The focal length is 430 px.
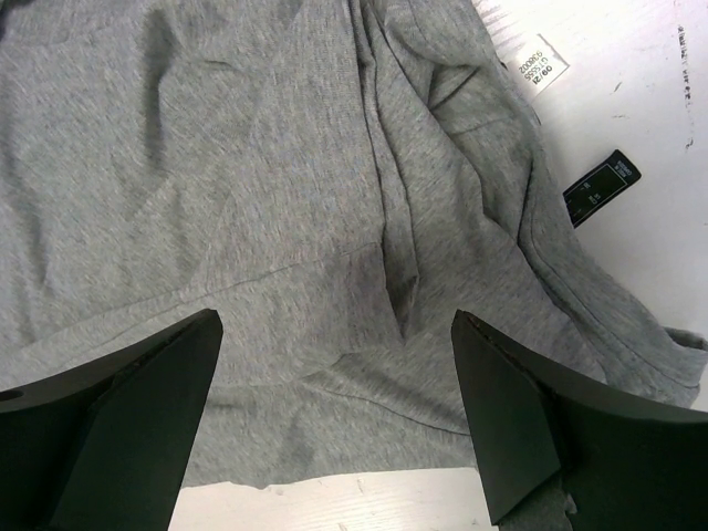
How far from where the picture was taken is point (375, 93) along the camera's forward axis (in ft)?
0.554

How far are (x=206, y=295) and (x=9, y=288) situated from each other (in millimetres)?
164

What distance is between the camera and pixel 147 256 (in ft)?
0.838

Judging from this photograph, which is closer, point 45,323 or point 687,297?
point 687,297

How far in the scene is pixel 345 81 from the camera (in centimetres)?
16.5

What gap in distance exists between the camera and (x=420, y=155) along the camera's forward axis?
0.180 m

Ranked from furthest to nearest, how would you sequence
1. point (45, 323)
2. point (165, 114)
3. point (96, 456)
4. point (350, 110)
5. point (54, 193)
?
point (45, 323), point (54, 193), point (165, 114), point (350, 110), point (96, 456)

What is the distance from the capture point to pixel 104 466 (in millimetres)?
81

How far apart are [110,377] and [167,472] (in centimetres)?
3.7

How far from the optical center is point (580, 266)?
184 mm

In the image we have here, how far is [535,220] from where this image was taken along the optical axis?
0.185 meters

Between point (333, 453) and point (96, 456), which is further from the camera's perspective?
point (333, 453)

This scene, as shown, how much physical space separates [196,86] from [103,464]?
18.5cm

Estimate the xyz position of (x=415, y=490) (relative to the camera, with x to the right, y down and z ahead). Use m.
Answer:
(0.038, 0.138, 0.272)

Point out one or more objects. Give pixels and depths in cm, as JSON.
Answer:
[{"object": "white printed label", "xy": [539, 69], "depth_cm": 17.4}, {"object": "black tag", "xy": [603, 186], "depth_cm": 18.3}]

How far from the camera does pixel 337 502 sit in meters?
0.293

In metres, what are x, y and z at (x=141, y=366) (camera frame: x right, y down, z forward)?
(-0.047, 0.021, 0.094)
